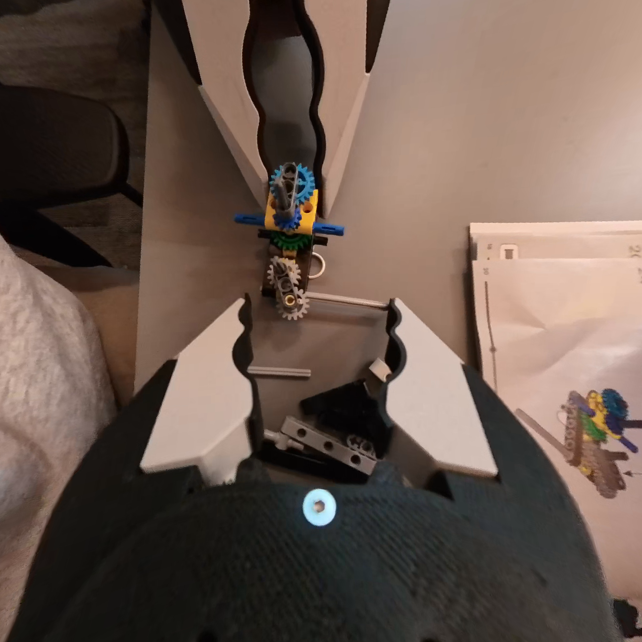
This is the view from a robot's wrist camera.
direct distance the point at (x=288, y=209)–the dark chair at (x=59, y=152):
18.6 centimetres.
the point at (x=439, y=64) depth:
17.2 centimetres.
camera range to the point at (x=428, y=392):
7.8 centimetres.
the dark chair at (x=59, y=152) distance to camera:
18.1 centimetres.
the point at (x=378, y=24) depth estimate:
10.6 centimetres.
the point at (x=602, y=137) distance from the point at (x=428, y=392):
21.0 centimetres.
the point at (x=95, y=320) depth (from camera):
23.2 centimetres.
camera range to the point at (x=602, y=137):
16.3 centimetres.
